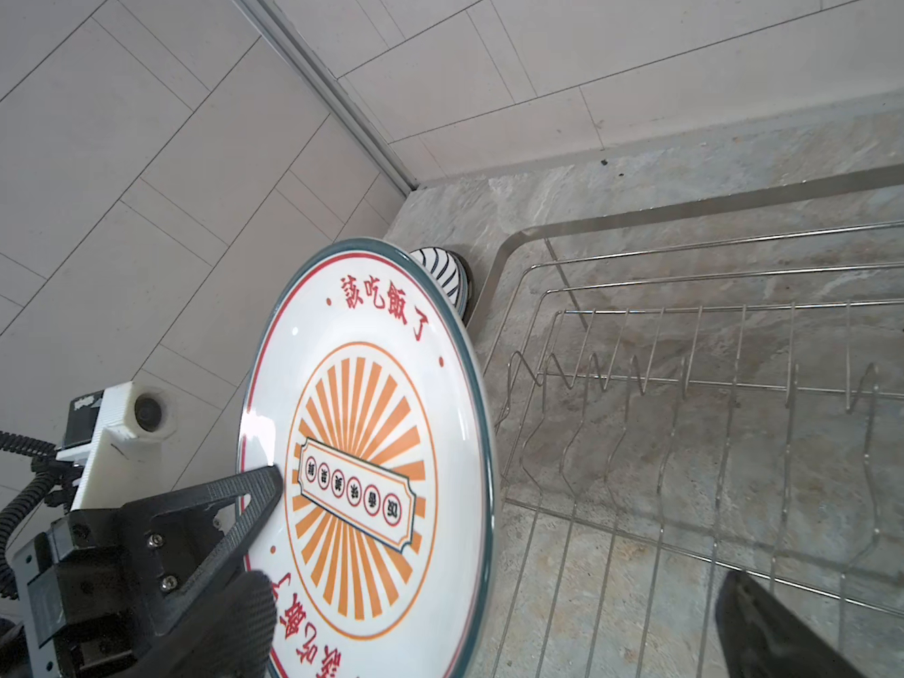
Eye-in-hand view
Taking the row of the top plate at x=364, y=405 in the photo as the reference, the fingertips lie below it.
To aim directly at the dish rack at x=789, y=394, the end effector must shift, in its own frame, down.
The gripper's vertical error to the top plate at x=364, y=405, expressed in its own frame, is 0.03 m down.
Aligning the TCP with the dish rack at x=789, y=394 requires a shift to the right.
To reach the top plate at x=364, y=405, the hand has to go left.
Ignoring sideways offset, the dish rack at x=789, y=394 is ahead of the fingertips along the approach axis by 0.20 m.
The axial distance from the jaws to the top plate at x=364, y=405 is 0.10 m.
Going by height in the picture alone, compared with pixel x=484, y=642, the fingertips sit higher.
